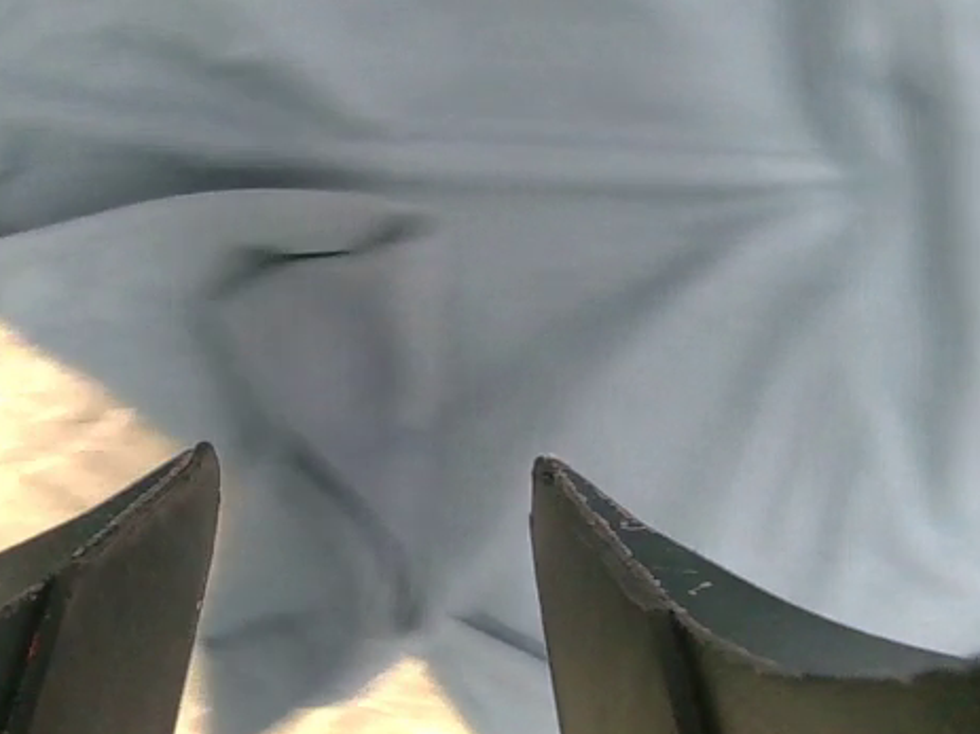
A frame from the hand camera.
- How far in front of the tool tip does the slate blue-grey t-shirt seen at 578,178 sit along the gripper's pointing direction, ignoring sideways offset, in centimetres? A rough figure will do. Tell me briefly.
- Around 12 centimeters to go.
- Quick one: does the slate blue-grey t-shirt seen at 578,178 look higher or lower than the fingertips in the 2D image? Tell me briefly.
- In the 2D image, the slate blue-grey t-shirt seen at 578,178 appears higher than the fingertips.
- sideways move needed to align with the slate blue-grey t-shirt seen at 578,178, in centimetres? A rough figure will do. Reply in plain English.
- For the slate blue-grey t-shirt seen at 578,178: 6 centimeters to the right.
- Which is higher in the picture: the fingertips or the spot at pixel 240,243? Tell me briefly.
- The spot at pixel 240,243 is higher in the picture.
